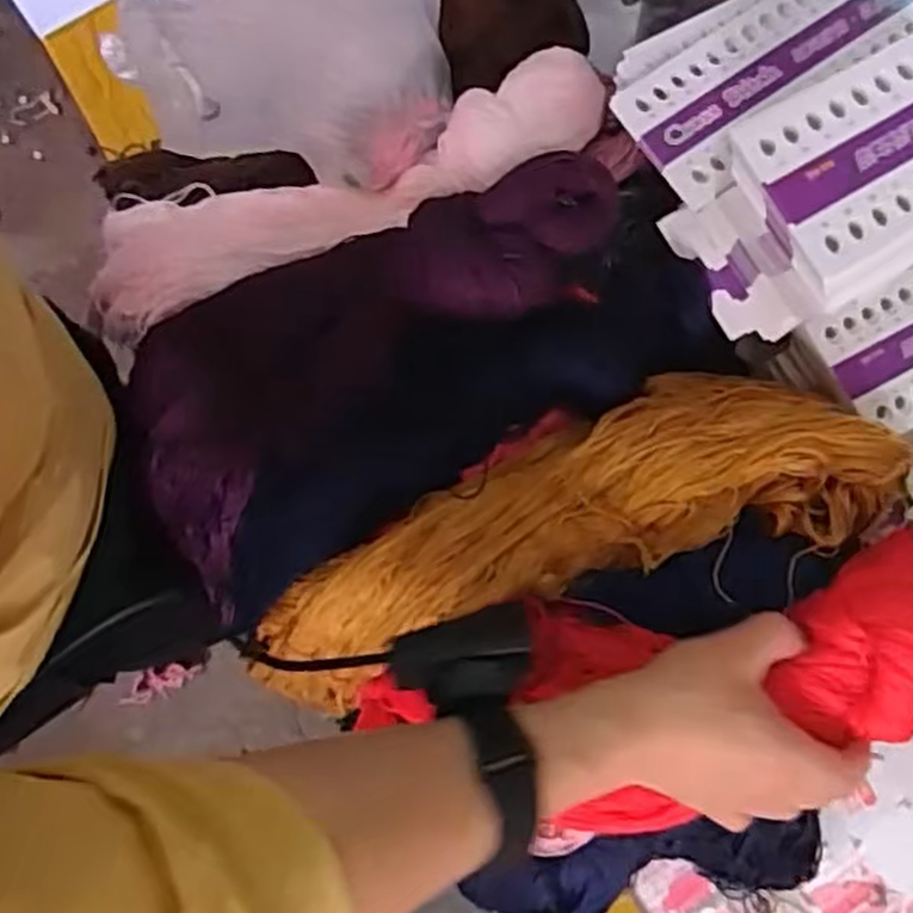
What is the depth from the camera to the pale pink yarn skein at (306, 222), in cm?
57.0
